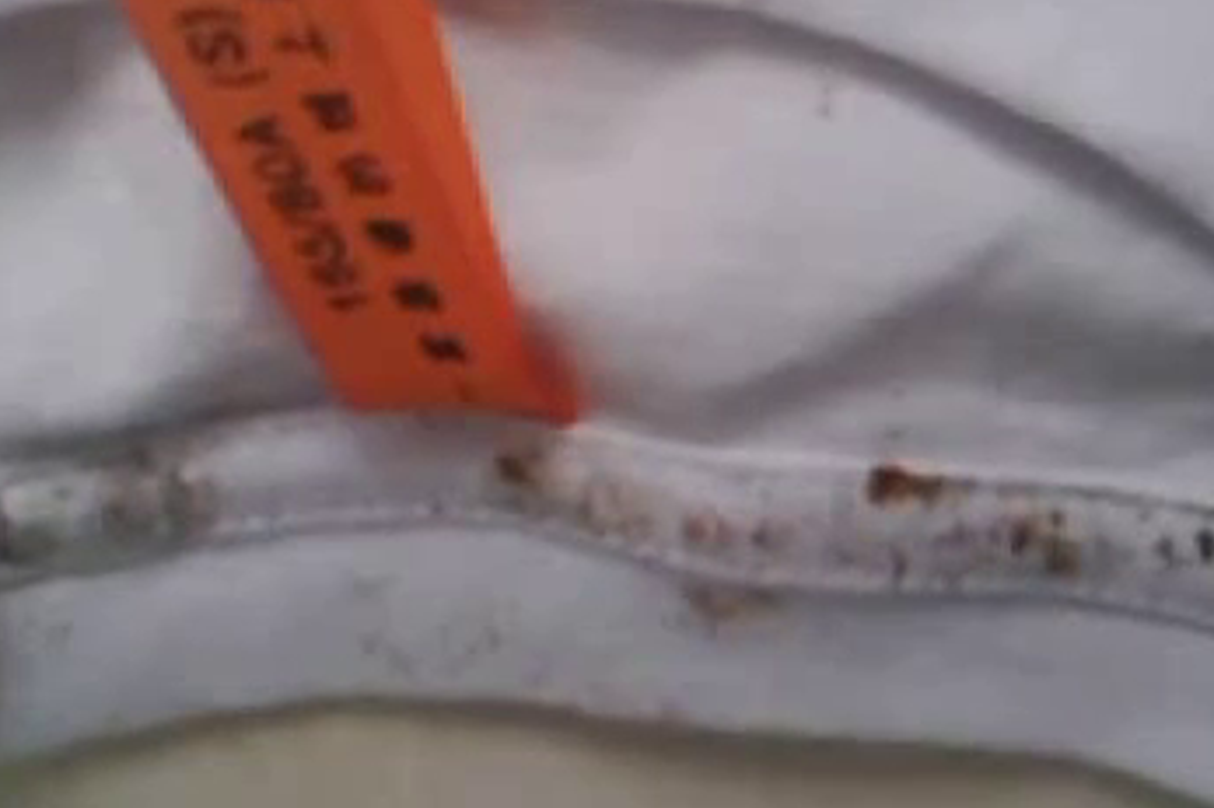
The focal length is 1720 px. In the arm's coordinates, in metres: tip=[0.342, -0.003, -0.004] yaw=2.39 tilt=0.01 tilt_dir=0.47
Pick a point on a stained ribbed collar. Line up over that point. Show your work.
Stained ribbed collar: pixel (669, 543)
Going straight down, the gripper lands at: (650, 559)
Error right in the image ≈ 0.001 m
Error up in the image ≈ 0.001 m
Image right, in the arm's axes = (cos(yaw), sin(yaw)) = (cos(2.39), sin(2.39)) = (-0.731, 0.683)
Image up, in the arm's axes = (-sin(yaw), cos(yaw)) = (-0.683, -0.731)
Move = error right · image right + error up · image up = 0.001 · (-0.731, 0.683) + 0.001 · (-0.683, -0.731) = (-0.001, 0.000) m
Target = tip + move = (0.342, -0.003) + (-0.001, 0.000) = (0.341, -0.003) m
Distance to move = √((-0.001)² + 0.000²) = 0.001 m
Lined up before moving (within 0.02 m)? 0.001 < 0.02, so yes
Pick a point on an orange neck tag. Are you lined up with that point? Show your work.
Orange neck tag: pixel (302, 92)
Going straight down, the gripper lands at: (650, 559)
Error right in the image ≈ -0.022 m
Error up in the image ≈ 0.040 m
Image right, in the arm's axes = (cos(yaw), sin(yaw)) = (cos(2.39), sin(2.39)) = (-0.731, 0.683)
Image up, in the arm's axes = (-sin(yaw), cos(yaw)) = (-0.683, -0.731)
Move = error right · image right + error up · image up = -0.022 · (-0.731, 0.683) + 0.040 · (-0.683, -0.731) = (-0.011, -0.044) m
Target = tip + move = (0.342, -0.003) + (-0.011, -0.044) = (0.331, -0.047) m
Distance to move = √((-0.011)² + (-0.044)²) = 0.045 m
Lined up (within 0.02 m)? 0.045 ≥ 0.02, so no
